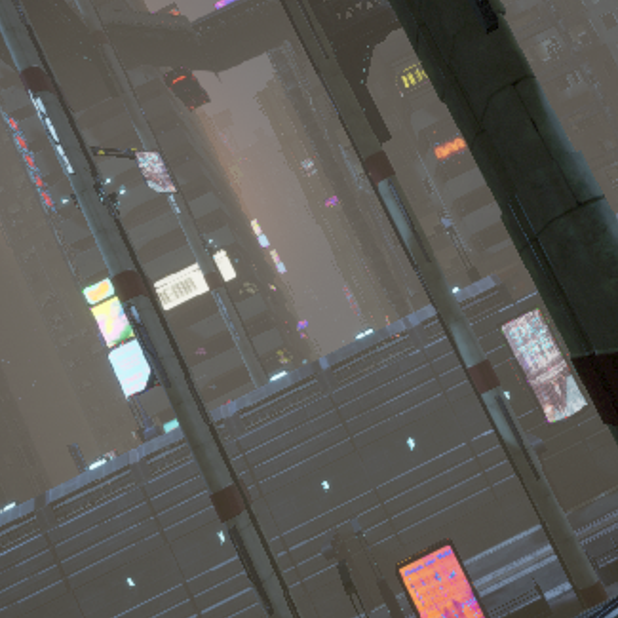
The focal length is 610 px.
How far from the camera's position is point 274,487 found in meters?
35.2

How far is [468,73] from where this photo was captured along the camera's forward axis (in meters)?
7.89

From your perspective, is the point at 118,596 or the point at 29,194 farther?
the point at 29,194

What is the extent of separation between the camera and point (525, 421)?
110ft

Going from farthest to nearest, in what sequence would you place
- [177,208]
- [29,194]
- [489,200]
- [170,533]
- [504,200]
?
[29,194], [489,200], [177,208], [170,533], [504,200]

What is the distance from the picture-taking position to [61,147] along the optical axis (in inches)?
981

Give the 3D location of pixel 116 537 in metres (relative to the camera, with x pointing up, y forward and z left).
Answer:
(-13.08, 36.11, 10.62)

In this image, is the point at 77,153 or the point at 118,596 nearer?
the point at 77,153

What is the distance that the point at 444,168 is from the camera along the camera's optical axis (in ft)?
151

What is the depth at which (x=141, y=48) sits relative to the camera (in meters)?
47.3

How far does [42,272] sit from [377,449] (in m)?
60.3

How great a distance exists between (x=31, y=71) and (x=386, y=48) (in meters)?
29.6

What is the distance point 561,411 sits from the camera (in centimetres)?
3355

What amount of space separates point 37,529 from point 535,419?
29541 millimetres

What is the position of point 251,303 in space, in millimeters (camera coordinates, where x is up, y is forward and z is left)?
(360, 48562, 4068)

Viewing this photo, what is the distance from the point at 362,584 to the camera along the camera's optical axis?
3358cm

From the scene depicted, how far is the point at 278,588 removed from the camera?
22591mm

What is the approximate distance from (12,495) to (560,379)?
160ft

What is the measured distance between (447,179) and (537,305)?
1639 centimetres

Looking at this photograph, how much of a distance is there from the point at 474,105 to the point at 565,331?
350cm

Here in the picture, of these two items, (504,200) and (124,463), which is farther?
(124,463)

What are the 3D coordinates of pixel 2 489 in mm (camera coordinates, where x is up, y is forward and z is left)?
(-15481, 55271, 25433)

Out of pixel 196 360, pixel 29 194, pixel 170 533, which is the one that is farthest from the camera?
pixel 29 194
